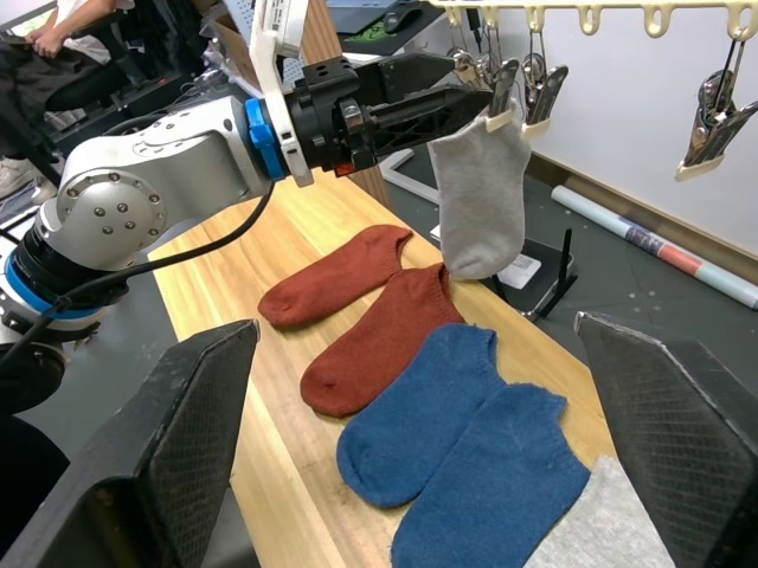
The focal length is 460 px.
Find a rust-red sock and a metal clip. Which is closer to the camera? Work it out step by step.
Rust-red sock: at (334, 276), depth ≈ 51.9 cm
Metal clip: at (502, 95), depth ≈ 29.4 cm
Depths: 29.4 < 51.9
Answer: metal clip
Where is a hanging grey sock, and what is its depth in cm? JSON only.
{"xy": [477, 201], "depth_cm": 39.7}
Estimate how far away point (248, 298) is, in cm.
54.9
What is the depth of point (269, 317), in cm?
49.4
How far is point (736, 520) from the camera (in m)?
0.061
